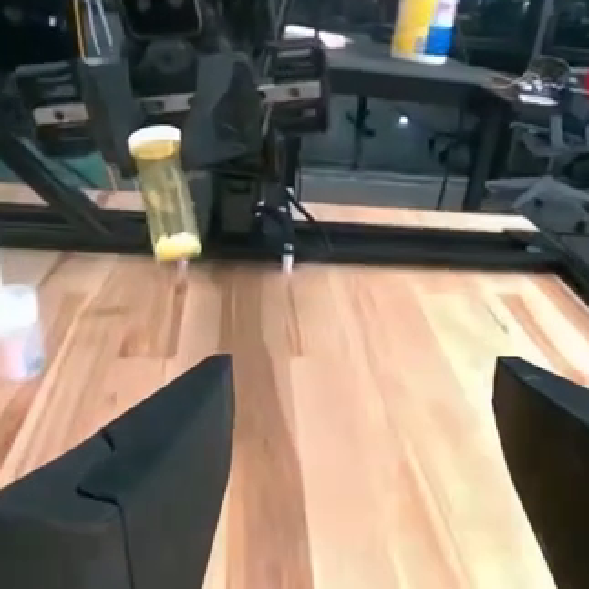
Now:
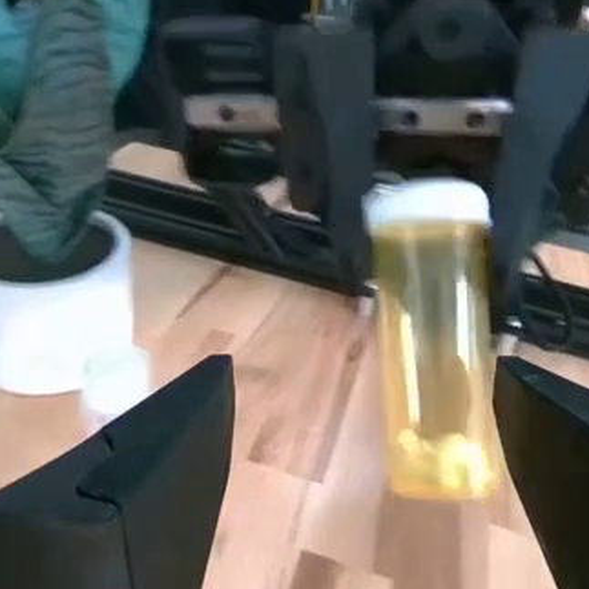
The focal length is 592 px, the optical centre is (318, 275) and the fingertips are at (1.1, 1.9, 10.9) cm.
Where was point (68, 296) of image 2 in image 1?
out of view
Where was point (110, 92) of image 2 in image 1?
out of view
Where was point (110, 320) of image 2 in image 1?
out of view
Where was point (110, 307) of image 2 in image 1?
out of view
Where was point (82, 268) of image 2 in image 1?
out of view
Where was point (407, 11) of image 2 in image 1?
[147, 50]
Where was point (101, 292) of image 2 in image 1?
out of view
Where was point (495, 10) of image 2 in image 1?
[191, 47]
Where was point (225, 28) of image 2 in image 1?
[49, 68]
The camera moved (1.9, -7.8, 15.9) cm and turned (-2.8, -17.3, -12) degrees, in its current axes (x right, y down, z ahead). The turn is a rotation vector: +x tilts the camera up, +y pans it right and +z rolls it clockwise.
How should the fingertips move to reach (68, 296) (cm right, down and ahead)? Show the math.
In image 1: out of view, so can't triangulate
Depth by eye ≈ 30.5 cm
Right of the camera = (x − centre x) × depth / focal length = (68 − 318) × 30.5 / 592 = -12.9 cm
Down from the camera = (y − centre y) × depth / focal length = (296 − 275) × 30.5 / 592 = 1.1 cm
From the fingertips = (right, down, depth) − fingertips = (-12.9, 1.1, 30.5) − (1.1, 1.9, 10.9) = (-14.0, -0.8, 19.6) cm
If I closed now, would that point be between the fingertips? no
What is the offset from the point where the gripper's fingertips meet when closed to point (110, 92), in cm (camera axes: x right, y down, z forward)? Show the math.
In image 1: out of view, so can't triangulate
Depth by eye ≈ 25.4 cm
Right of the camera = (x − centre x) × depth / focal length = (110 − 318) × 25.4 / 592 = -8.9 cm
Down from the camera = (y − centre y) × depth / focal length = (92 − 275) × 25.4 / 592 = -7.9 cm
From the fingertips = (right, down, depth) − fingertips = (-8.9, -7.9, 25.4) − (1.1, 1.9, 10.9) = (-10.0, -9.8, 14.5) cm
If I closed now, would that point be between the fingertips? no
